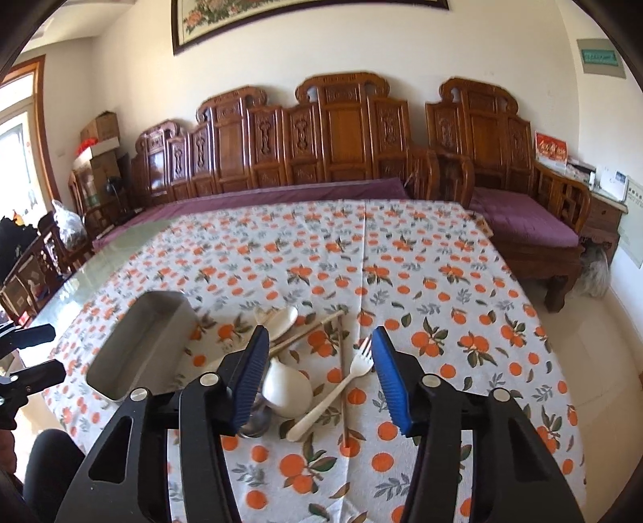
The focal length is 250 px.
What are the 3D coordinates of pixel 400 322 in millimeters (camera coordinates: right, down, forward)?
(112, 71, 329)

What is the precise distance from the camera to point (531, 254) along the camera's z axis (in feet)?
2.246

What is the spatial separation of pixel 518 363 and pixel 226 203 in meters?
1.369

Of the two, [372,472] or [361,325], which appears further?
[361,325]

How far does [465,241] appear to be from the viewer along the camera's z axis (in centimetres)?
48.2

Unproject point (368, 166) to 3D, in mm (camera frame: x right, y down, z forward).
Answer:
(263, -566, 1239)

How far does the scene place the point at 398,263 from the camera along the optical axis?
44.2 cm

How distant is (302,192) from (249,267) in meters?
0.819

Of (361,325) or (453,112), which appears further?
(453,112)

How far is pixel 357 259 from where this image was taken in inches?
18.39

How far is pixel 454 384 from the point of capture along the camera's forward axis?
236 millimetres

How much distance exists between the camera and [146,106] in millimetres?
1268

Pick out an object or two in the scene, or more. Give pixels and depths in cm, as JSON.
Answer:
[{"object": "crossed chopstick", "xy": [345, 417], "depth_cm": 22.7}]

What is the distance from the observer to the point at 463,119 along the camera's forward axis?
39.50 inches

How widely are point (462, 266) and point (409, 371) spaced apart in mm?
409

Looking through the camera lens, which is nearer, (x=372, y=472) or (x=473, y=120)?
(x=372, y=472)

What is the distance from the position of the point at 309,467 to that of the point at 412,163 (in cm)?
119.2

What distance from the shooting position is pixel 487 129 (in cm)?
98.4
